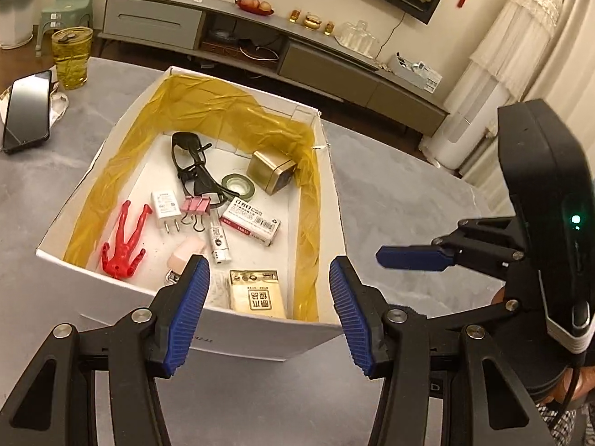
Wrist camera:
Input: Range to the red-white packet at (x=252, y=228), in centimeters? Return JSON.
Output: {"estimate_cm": 34.3}
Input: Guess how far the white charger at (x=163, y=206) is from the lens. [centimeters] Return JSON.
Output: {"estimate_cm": 31.4}
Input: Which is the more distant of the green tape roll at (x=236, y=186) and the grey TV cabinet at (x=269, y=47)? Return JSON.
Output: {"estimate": "grey TV cabinet"}
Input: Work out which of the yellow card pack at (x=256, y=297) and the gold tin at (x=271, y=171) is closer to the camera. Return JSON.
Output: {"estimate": "yellow card pack"}
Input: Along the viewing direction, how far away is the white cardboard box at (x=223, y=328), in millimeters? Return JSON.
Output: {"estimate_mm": 182}
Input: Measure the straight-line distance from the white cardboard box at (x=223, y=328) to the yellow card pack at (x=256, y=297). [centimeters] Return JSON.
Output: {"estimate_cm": 8.9}
